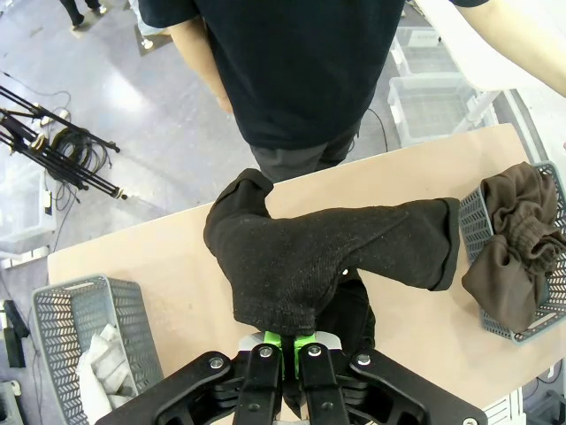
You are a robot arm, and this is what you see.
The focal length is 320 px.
Tell me the distance from the camera to the spot at [538, 328]. A rough figure will do. Tell me briefly. Roughly 42 cm from the viewpoint.
Tell me the distance from the camera to the spot at [450, 28]. A rough figure will do. Tell me briefly. Roughly 69 cm from the viewpoint.
Tell me the distance from the camera to the spot at [110, 228]. A rough figure will do. Tell me briefly. Roughly 158 cm from the viewpoint.
Tell me the distance from the camera to the spot at [545, 175]. A rough figure will do. Tell me briefly. Roughly 47 cm from the viewpoint.
Tell me the distance from the camera to the spot at [122, 27]. A rough figure will do. Tell me briefly. Roughly 193 cm from the viewpoint.
Tell me the distance from the camera to the spot at [412, 342]. A rough figure will do. Tell me briefly. Roughly 54 cm from the viewpoint.
how far away is the spot at [478, 328] from the camera in this shot
A rough figure will do. Tell me briefly. 53 cm from the camera.
How far are the spot at [545, 175] and the spot at [412, 342] from each other? A rough figure will do. Tell me briefly. ~42 cm
